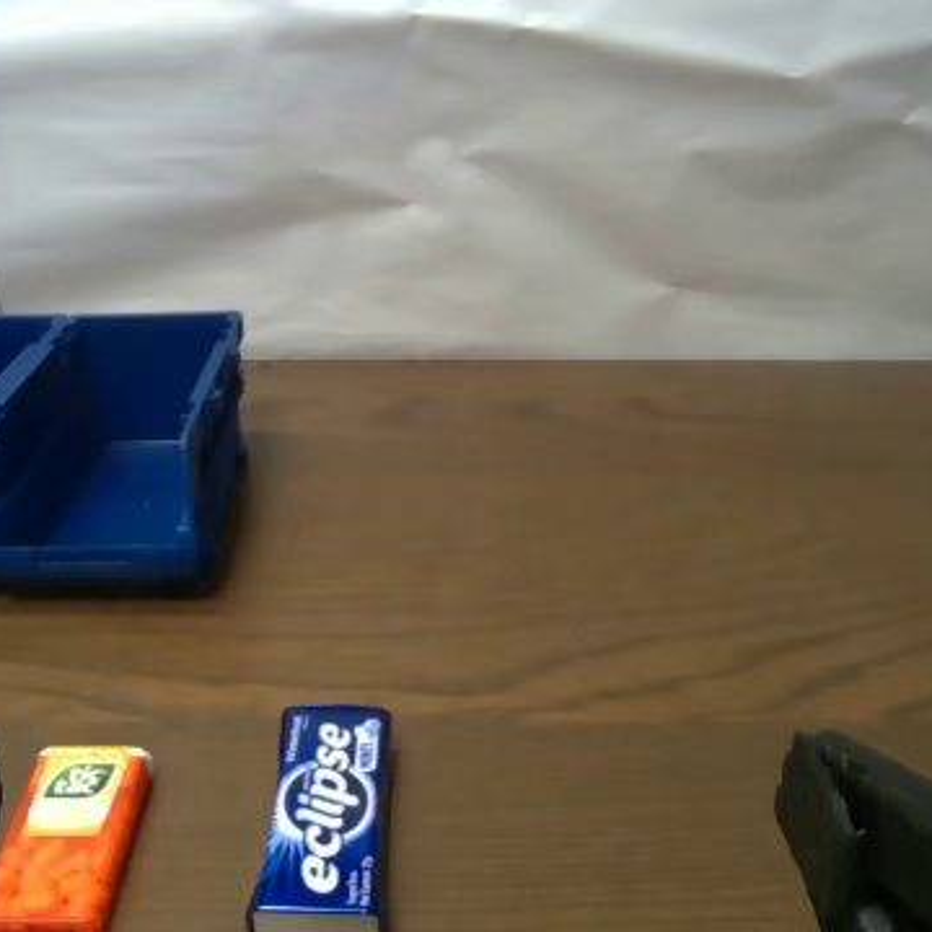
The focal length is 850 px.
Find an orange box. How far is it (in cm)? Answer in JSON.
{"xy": [58, 865], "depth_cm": 25.4}
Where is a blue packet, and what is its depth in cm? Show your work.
Position in the image: (317, 894)
Endpoints: (274, 817), (388, 822)
Size in pixels = sqrt((388 - 274)^2 + (822 - 817)^2) = 114 px
Actual size ≈ 3.5 cm
Depth = focal length * actual size / size in pixels = 850 * 3.5 / 114 = 26.1 cm
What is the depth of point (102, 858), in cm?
25.7
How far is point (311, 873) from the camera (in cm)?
24.4
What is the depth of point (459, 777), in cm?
30.1
